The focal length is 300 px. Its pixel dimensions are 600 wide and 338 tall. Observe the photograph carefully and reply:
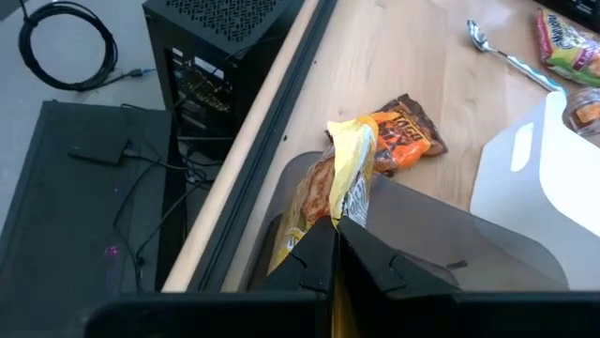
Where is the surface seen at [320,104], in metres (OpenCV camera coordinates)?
(0.018, -0.067, 0.303)

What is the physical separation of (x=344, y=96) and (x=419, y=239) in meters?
0.162

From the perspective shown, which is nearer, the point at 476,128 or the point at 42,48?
the point at 476,128

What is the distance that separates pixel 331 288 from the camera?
64 mm

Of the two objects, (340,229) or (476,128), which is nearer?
(340,229)

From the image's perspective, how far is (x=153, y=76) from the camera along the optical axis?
4.039 feet

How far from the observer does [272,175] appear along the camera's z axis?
0.256 m

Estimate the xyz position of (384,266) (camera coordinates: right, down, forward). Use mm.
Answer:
(18, 21, 67)

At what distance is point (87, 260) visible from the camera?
504 mm

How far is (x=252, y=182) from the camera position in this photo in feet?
0.767

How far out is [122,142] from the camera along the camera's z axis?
0.595 m

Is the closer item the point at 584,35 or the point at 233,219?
the point at 233,219

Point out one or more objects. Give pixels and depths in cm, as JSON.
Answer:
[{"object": "yellow snack bag", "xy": [346, 178], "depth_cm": 10.7}]

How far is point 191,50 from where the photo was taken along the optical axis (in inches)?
27.35

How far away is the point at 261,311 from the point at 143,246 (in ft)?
1.909

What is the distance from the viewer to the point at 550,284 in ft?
0.648

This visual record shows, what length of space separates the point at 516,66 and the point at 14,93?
4.792 feet

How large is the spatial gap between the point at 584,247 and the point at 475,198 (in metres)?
0.087
